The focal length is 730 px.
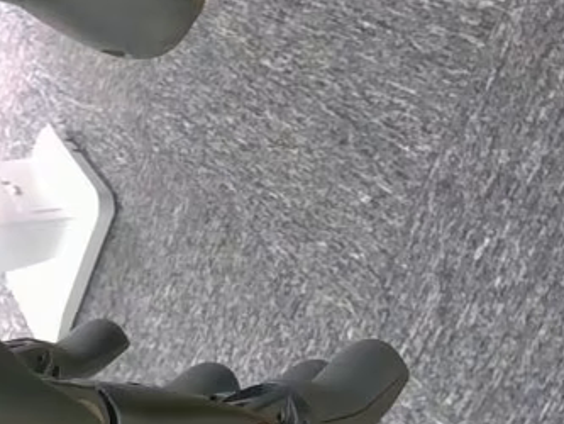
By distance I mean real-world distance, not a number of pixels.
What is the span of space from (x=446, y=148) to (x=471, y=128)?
0.03 metres

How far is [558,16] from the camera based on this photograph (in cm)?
58.9

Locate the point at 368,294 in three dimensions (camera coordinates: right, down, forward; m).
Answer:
(0.080, 0.077, 0.711)

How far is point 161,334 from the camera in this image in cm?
95.0

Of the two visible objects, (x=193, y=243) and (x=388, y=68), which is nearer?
(x=388, y=68)

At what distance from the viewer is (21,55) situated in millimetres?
1344

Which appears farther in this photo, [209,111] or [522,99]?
[209,111]

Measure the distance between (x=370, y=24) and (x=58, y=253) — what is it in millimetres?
616

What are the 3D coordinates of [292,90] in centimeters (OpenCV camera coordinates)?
(0.9, -13.3, 80.0)

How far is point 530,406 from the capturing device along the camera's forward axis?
23.15 inches

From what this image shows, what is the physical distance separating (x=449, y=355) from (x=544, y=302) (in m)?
0.10

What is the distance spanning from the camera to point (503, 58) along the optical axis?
24.40 inches

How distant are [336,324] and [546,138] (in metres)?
0.27

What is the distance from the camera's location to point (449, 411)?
2.097 ft

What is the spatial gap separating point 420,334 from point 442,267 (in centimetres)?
6.4

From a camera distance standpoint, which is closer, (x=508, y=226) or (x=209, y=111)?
(x=508, y=226)

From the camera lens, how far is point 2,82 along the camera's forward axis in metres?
1.41

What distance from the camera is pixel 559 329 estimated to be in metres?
0.58

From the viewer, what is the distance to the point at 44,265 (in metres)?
1.13

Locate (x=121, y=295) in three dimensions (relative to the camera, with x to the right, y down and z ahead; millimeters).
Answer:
(-232, 119, 1030)

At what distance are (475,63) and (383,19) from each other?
4.58 inches
